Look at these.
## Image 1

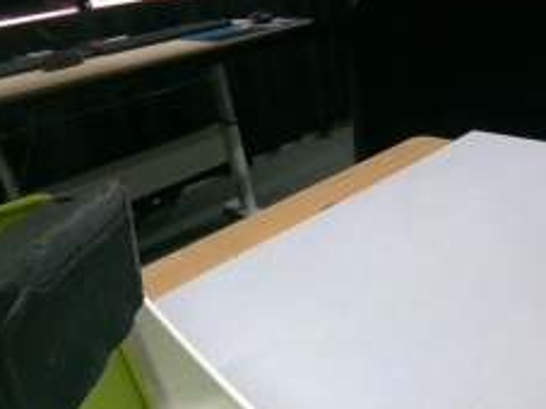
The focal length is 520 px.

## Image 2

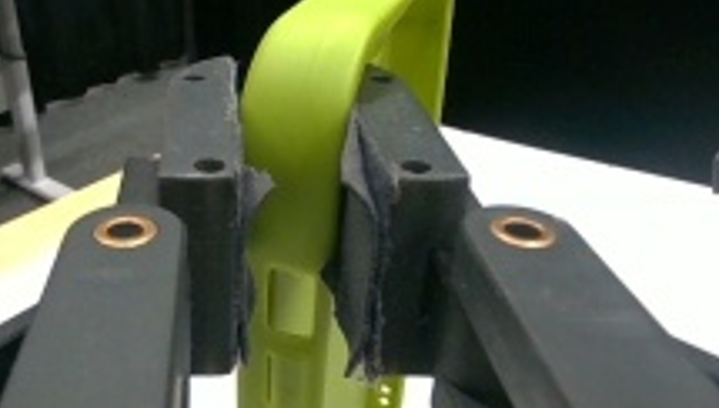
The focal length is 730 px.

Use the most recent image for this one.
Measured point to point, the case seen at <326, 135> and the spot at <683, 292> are 0.43 m apart.
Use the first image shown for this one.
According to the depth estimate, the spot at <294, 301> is 0.42 m from the camera.
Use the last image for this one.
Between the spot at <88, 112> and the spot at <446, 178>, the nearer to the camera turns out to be the spot at <446, 178>.
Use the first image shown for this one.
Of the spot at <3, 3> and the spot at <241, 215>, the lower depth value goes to the spot at <3, 3>.
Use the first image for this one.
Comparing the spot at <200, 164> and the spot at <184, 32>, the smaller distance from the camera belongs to the spot at <184, 32>.
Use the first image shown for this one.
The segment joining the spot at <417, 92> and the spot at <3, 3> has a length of 1.18 m.
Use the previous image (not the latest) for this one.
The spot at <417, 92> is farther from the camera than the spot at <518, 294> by 1.22 m.
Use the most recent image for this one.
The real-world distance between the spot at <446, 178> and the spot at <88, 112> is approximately 2.54 m.
